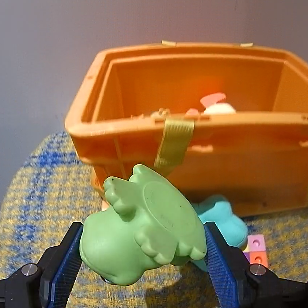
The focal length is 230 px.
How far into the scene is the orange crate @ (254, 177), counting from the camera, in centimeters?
22.8 centimeters
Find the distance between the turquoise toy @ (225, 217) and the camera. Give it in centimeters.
20.0 centimeters
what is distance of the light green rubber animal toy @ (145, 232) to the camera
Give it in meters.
0.087 meters
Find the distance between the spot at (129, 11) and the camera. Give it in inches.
12.2 inches
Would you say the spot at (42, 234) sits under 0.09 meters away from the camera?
no
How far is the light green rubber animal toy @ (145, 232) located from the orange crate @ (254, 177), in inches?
7.2 inches
